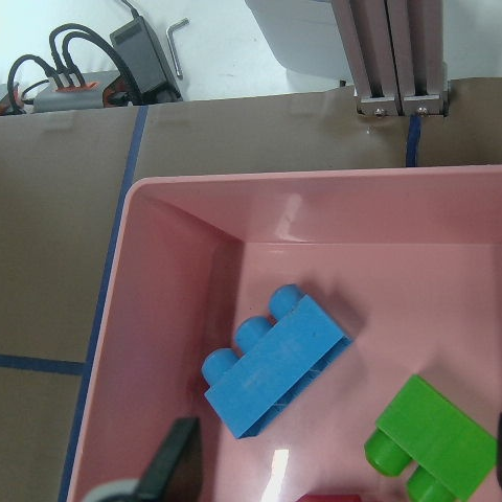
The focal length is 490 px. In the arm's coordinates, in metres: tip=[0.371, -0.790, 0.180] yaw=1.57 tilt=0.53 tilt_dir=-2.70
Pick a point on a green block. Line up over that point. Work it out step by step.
Green block: at (434, 439)
Going straight down, the gripper lands at: (390, 429)
Error right in the picture: about 0.025 m
Error up in the picture: about -0.006 m
Picture right, in the arm's axes = (cos(yaw), sin(yaw)) = (cos(1.57), sin(1.57)) = (0.001, 1.000)
Picture up, in the arm's axes = (-sin(yaw), cos(yaw)) = (-1.000, 0.001)
Move = error right * picture right + error up * picture up = 0.025 * (0.001, 1.000) + (-0.006) * (-1.000, 0.001) = (0.006, 0.025) m
New position = tip + move = (0.371, -0.790) + (0.006, 0.025) = (0.377, -0.765) m
Distance to move = sqrt(0.006^2 + 0.025^2) = 0.026 m
Lined up already (within 0.02 m)? 0.026 >= 0.02, so no
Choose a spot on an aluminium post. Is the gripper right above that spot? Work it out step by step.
Aluminium post: at (398, 51)
Going straight down, the gripper lands at: (390, 429)
Error right in the picture: about 0.028 m
Error up in the picture: about 0.223 m
Picture right, in the arm's axes = (cos(yaw), sin(yaw)) = (cos(1.57), sin(1.57)) = (0.001, 1.000)
Picture up, in the arm's axes = (-sin(yaw), cos(yaw)) = (-1.000, 0.001)
Move = error right * picture right + error up * picture up = 0.028 * (0.001, 1.000) + 0.223 * (-1.000, 0.001) = (-0.223, 0.028) m
New position = tip + move = (0.371, -0.790) + (-0.223, 0.028) = (0.148, -0.762) m
Distance to move = sqrt((-0.223)^2 + 0.028^2) = 0.225 m
Lined up (within 0.02 m)? 0.225 >= 0.02, so no
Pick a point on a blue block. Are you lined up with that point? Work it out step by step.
Blue block: at (277, 361)
Going straight down, the gripper lands at: (390, 429)
Error right in the picture: about -0.068 m
Error up in the picture: about 0.042 m
Picture right, in the arm's axes = (cos(yaw), sin(yaw)) = (cos(1.57), sin(1.57)) = (0.001, 1.000)
Picture up, in the arm's axes = (-sin(yaw), cos(yaw)) = (-1.000, 0.001)
Move = error right * picture right + error up * picture up = -0.068 * (0.001, 1.000) + 0.042 * (-1.000, 0.001) = (-0.042, -0.068) m
New position = tip + move = (0.371, -0.790) + (-0.042, -0.068) = (0.329, -0.858) m
Distance to move = sqrt((-0.042)^2 + (-0.068)^2) = 0.080 m
Lined up (within 0.02 m)? 0.080 >= 0.02, so no
